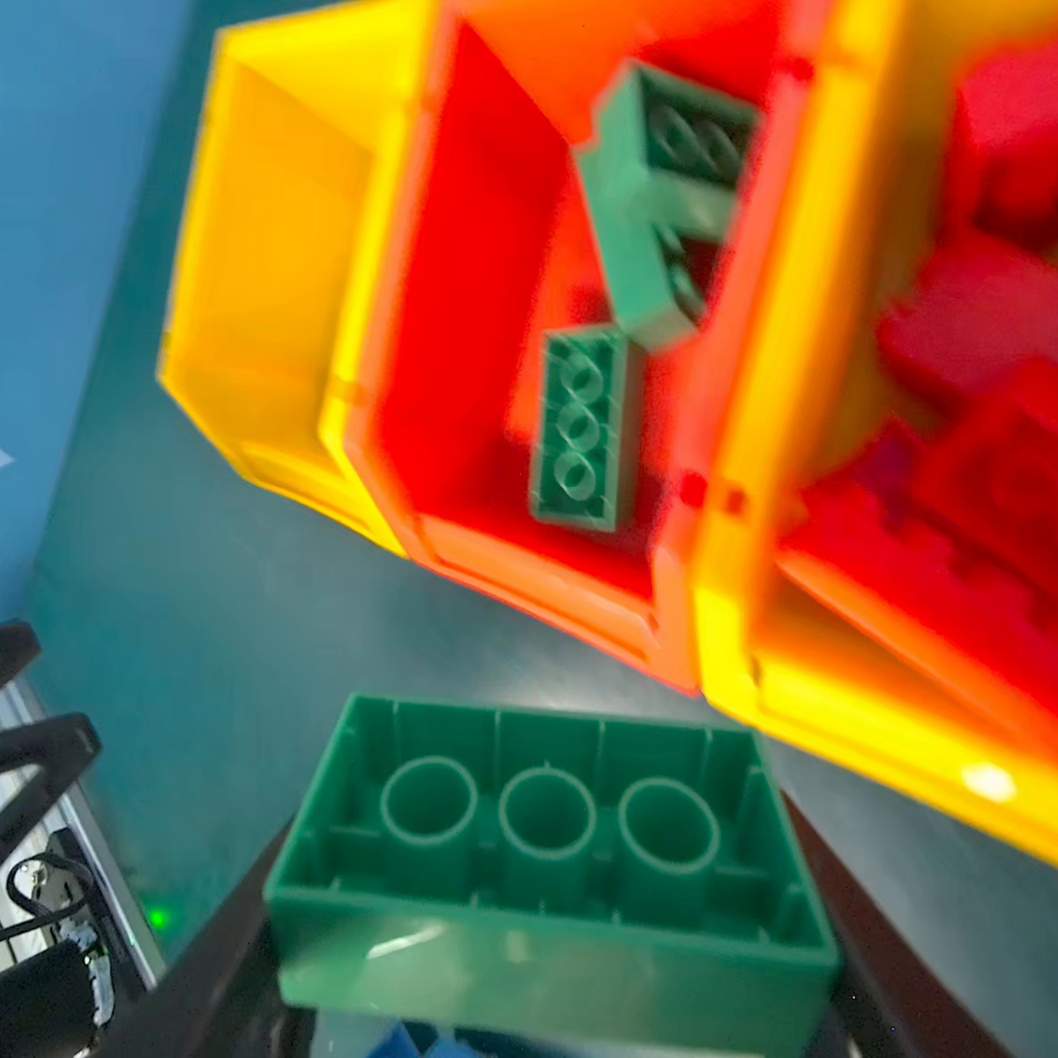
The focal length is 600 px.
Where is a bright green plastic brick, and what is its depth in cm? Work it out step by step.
Pixel: (537, 872)
Endpoints: (281, 851), (817, 897)
Apparent size = √((817 − 281)² + (897 − 851)²) = 538 px
Physical size ≈ 6.4 cm
Depth = focal length × physical size / apparent size = 600 × 6.4 / 538 = 7.1 cm
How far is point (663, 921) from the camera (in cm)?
6.9
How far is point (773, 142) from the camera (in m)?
0.12
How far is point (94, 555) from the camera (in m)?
0.45
